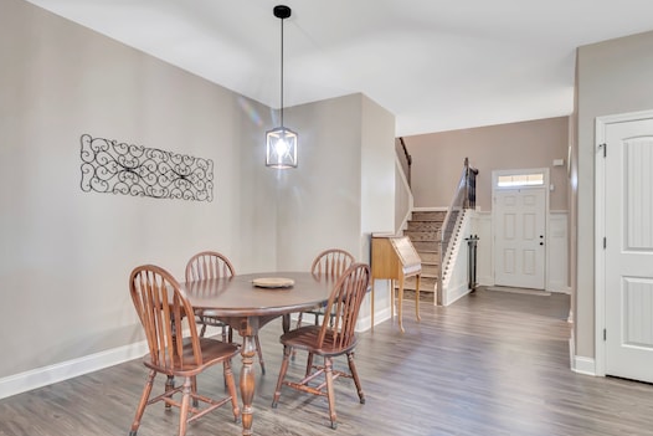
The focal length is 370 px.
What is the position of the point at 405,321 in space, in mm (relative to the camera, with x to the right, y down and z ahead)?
(953, 1265, 4654)

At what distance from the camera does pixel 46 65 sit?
2.58 metres

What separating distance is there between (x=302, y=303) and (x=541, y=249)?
6.43 m

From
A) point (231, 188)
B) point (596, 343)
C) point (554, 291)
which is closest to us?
point (596, 343)

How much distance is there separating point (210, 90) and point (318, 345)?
2927 mm

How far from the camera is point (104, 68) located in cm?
294

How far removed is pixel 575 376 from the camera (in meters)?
3.05

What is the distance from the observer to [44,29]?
2.57 meters

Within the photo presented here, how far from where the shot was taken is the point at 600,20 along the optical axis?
286 cm

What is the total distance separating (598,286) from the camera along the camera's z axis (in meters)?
3.12

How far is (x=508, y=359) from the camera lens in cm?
338

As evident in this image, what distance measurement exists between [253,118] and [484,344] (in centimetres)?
352

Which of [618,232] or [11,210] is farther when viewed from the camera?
[618,232]

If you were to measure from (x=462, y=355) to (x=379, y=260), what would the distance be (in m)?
1.33

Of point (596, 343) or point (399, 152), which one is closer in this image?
point (596, 343)

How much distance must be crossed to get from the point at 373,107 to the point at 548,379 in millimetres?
3203

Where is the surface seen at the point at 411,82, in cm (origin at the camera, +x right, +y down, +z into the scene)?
(88, -142, 401)

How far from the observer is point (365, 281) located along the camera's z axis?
2.34m

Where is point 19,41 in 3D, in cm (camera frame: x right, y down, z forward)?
(-211, -121, 245)

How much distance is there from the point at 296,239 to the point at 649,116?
11.2 feet

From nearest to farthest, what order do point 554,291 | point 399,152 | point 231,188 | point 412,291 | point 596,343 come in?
1. point 596,343
2. point 231,188
3. point 412,291
4. point 554,291
5. point 399,152

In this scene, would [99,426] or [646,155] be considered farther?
[646,155]

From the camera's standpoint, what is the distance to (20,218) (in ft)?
7.96
